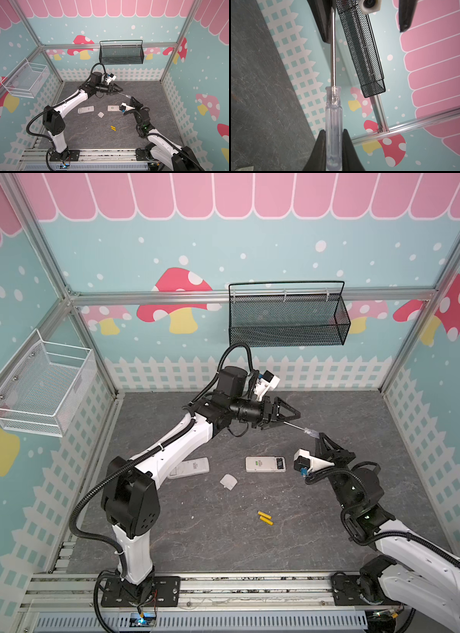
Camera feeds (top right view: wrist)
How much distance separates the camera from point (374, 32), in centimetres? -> 51.6cm
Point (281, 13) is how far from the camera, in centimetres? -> 44.2cm
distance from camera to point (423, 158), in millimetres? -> 479mm
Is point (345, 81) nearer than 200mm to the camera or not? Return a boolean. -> False
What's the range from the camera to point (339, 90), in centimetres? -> 9.2cm
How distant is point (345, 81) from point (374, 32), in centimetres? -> 28.7cm
